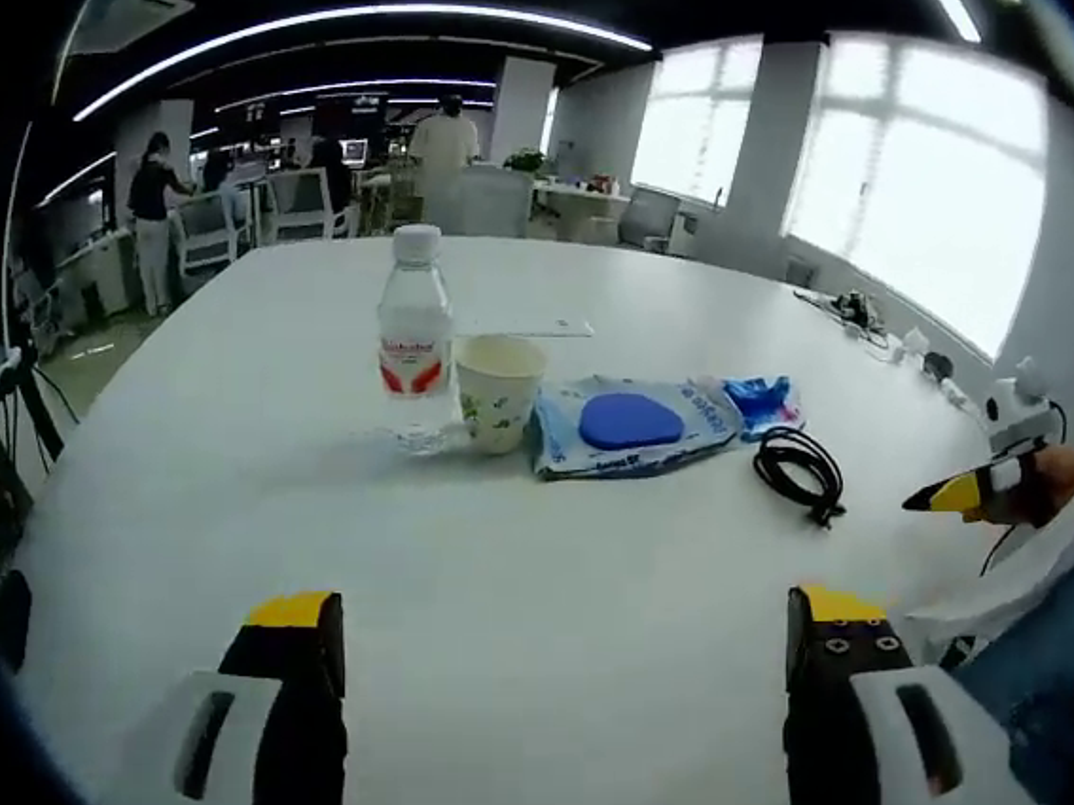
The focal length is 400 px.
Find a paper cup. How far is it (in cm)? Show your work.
Location: (501, 368)
Edges: (501, 336), (501, 453)
Size in pixels = 453 − 336 = 117 px
Actual size ≈ 9.6 cm
Distance from the camera = focal length × actual size ÷ size in pixels = 400 × 9.6 ÷ 117 = 32.8 cm
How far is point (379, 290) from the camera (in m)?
0.577
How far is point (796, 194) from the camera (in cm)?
212.7
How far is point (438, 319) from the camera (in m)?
0.249
